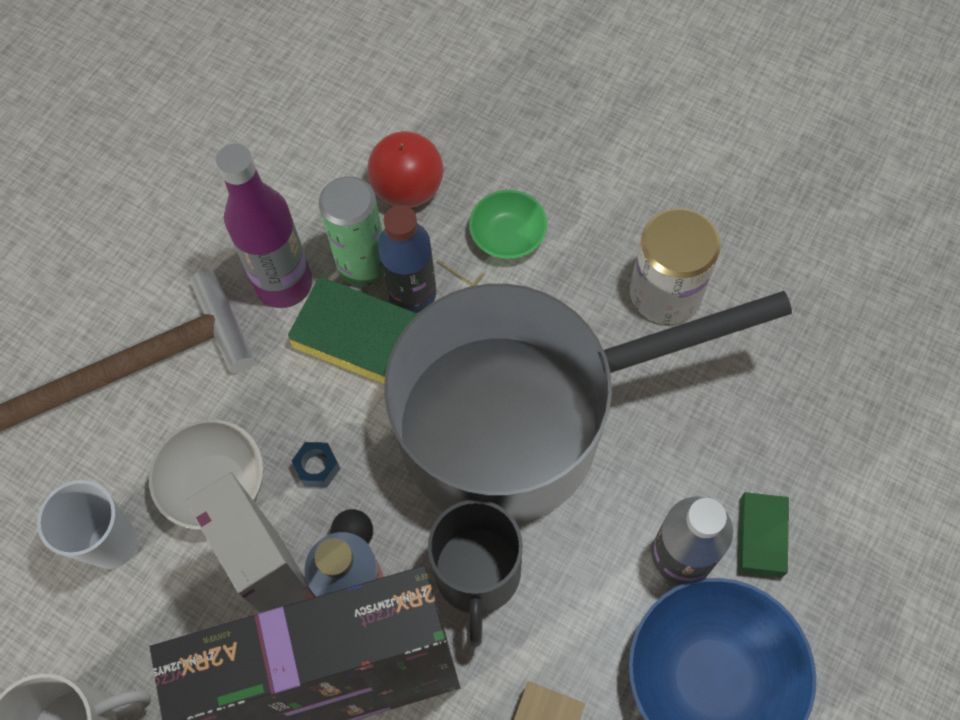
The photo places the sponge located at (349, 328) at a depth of 1.10 m.
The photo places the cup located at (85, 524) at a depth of 1.04 m.
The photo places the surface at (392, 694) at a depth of 0.90 m.
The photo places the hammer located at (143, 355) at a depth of 1.10 m.
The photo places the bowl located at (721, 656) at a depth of 1.00 m.
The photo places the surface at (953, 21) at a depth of 1.27 m.
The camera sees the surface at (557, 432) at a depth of 1.08 m.
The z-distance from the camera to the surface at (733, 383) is 1.10 m.
